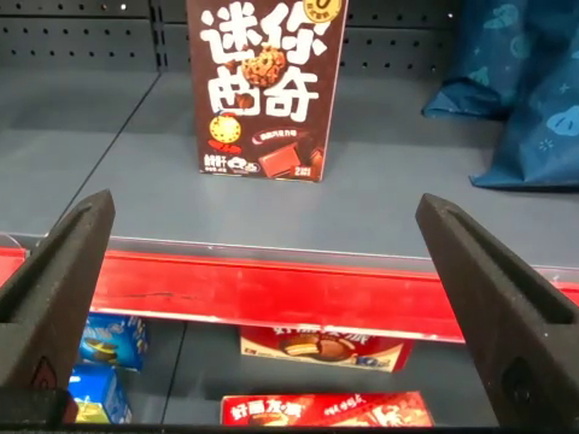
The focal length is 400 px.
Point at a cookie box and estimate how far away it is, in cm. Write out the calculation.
Position in the image: (354, 350)
Edges: (240, 337), (407, 356)
Apparent span = √((407 - 240)² + (356 - 337)²) = 168 px
True span ≈ 26.5 cm
Distance from the camera = focal length · true span / apparent span = 400 · 26.5 / 168 = 63.1 cm
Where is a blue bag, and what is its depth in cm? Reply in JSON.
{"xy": [562, 150], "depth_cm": 25.7}
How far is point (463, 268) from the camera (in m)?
0.10
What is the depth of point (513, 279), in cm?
8.8
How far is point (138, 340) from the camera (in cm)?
60.4
